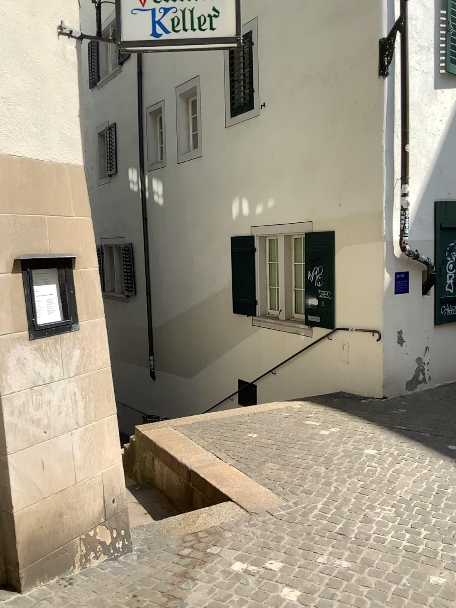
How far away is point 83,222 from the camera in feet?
10.5

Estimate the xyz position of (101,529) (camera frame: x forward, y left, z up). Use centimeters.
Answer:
(324, 75, -133)

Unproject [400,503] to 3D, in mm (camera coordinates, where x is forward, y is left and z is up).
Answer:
(3908, -1237, -1433)

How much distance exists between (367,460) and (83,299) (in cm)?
293

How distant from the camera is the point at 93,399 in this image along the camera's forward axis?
3234mm

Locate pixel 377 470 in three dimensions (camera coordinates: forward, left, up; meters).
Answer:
(4.52, -1.24, -1.38)

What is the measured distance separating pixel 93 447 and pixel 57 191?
4.88 feet

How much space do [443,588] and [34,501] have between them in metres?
2.23

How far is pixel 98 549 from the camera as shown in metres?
3.20

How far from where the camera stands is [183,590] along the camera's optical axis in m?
2.91

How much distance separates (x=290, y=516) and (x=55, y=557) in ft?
5.31

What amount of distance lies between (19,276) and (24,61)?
112 centimetres

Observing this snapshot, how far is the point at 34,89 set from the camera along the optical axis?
9.54 feet

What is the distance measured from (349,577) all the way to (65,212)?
2.59 m

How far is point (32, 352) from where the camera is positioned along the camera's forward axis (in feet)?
9.46

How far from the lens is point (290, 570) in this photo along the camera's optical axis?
10.2ft

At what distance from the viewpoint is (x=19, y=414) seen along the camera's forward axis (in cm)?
280

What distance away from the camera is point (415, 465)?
4.58 meters
